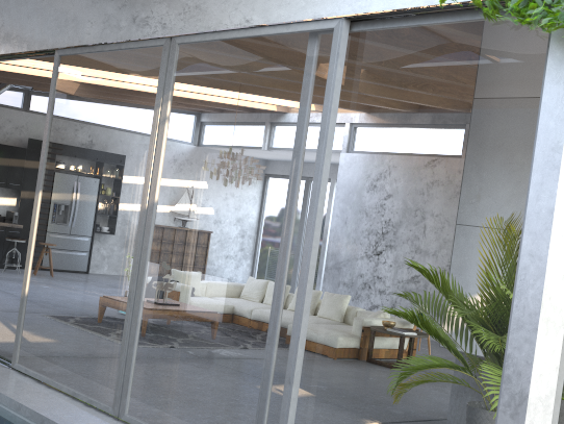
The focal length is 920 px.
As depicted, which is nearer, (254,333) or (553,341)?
(553,341)

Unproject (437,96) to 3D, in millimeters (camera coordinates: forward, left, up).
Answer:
(4743, -806, 599)

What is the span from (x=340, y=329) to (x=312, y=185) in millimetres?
837

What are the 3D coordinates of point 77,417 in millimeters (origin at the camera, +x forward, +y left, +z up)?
(6574, 1416, -1431)

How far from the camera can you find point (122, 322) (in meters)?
6.76

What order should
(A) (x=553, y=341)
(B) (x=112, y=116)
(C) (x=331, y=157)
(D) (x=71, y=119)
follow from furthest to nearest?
1. (D) (x=71, y=119)
2. (B) (x=112, y=116)
3. (C) (x=331, y=157)
4. (A) (x=553, y=341)

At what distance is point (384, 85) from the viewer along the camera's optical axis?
5063 millimetres

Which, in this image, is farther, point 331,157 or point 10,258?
point 10,258

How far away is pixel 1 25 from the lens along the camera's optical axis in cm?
907

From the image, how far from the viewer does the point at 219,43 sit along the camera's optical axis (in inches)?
245

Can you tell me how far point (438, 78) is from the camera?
4.75 metres

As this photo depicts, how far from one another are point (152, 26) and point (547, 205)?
380 cm

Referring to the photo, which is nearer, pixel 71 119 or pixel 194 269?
pixel 194 269

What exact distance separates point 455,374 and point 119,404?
304 cm

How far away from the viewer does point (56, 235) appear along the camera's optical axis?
7.72m

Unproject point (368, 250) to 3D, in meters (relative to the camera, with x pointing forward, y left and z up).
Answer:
(5.00, -0.47, -0.21)

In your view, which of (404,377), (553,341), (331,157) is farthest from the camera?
(331,157)

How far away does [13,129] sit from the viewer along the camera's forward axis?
60.0 ft

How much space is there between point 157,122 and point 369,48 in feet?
6.74

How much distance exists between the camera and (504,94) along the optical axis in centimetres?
440

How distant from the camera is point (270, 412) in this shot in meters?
5.36

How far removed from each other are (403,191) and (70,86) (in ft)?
12.9

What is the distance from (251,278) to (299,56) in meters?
1.36
